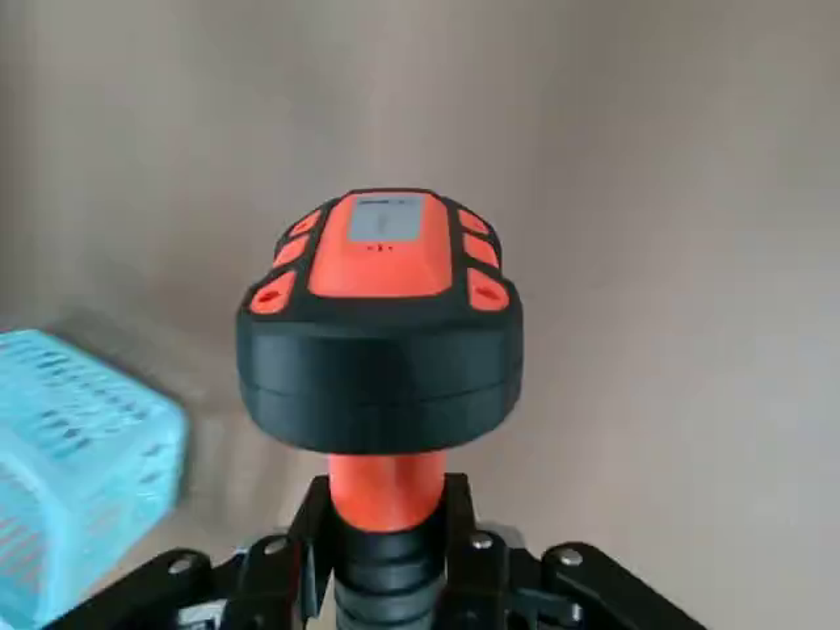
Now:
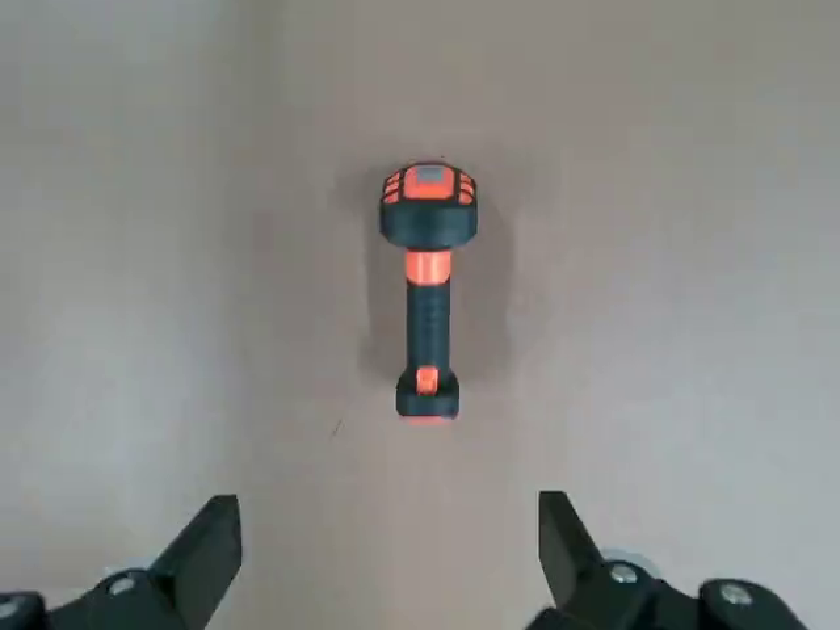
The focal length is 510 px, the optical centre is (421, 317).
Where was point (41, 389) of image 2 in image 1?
[296, 164]
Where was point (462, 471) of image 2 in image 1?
[700, 374]
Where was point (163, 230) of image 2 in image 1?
[464, 17]
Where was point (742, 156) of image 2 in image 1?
out of view
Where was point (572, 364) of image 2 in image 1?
out of view
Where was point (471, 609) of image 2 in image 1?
[647, 509]
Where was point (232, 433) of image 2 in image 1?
hidden
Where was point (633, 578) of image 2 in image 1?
on the gripper
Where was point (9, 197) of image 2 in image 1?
out of view
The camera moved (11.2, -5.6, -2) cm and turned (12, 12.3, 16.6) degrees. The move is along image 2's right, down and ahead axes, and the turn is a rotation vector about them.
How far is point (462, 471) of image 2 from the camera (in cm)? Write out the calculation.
Match in image 1: (700, 374)
Lens distortion: small
Without the rotation = (700, 374) rotated by (-12, -12.3, -16.6) degrees = (597, 411)
Parallax in x = 597 − 462 = 135 px
Pixels from centre = 597 − 421 = 176 px
Depth = (focal length × move right − pixels from centre × move ahead) ÷ parallax = (510 × 11.2 − 176 × (-2)) ÷ 135 = (5712 − (-352)) ÷ 135 = 6064 ÷ 135 = 44.9 cm
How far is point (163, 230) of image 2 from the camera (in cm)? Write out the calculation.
Match in image 1: (464, 17)
Lens distortion: small
Without the rotation = (464, 17) rotated by (-12, -12.3, -16.6) degrees = (289, 157)
Parallax in x = 289 − 163 = 126 px
Pixels from centre = 289 − 421 = -132 px
Depth = (focal length × move right − pixels from centre × move ahead) ÷ parallax = (510 × 11.2 − (-132) × (-2)) ÷ 126 = (5712 − 264) ÷ 126 = 5448 ÷ 126 = 43.2 cm
